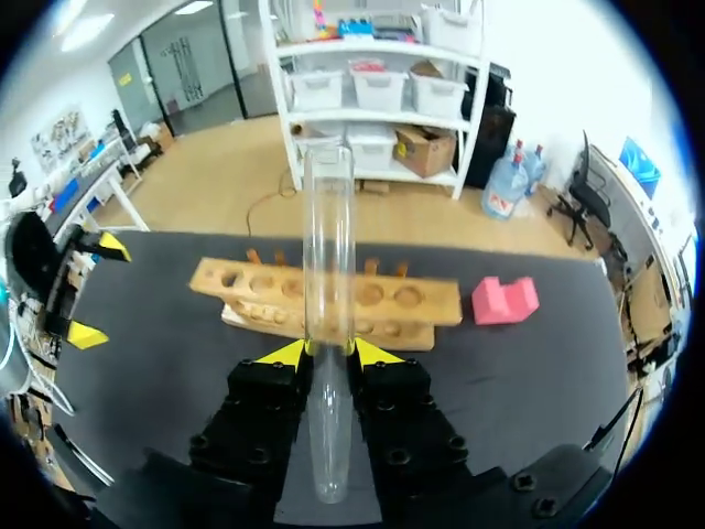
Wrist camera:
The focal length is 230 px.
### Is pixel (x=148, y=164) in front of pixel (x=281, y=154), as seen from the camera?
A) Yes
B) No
B

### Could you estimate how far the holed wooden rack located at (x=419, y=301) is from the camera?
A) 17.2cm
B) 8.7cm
A

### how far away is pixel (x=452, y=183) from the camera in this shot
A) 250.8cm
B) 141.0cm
B

